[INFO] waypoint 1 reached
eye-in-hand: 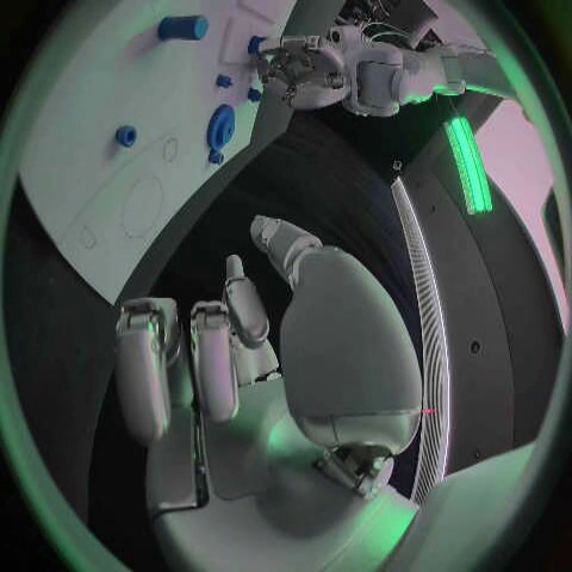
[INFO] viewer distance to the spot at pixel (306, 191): 1.07m
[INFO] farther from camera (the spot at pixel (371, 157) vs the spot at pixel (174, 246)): the spot at pixel (371, 157)
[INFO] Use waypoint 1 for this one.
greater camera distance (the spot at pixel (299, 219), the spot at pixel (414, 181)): the spot at pixel (414, 181)
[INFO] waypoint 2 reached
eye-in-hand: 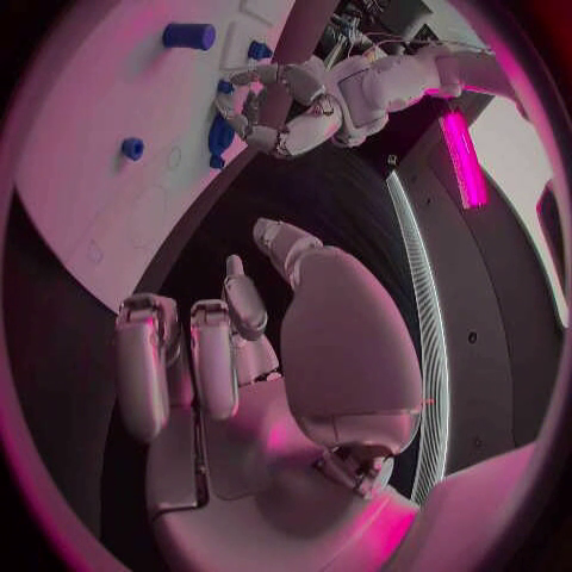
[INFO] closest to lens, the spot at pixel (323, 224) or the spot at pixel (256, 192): the spot at pixel (256, 192)
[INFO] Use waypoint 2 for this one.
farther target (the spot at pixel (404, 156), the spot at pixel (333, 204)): the spot at pixel (404, 156)
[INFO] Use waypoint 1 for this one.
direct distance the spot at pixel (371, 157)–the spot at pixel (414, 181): 0.88m
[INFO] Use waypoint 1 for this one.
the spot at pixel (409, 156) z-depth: 2.02m
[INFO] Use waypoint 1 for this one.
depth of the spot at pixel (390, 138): 2.01m
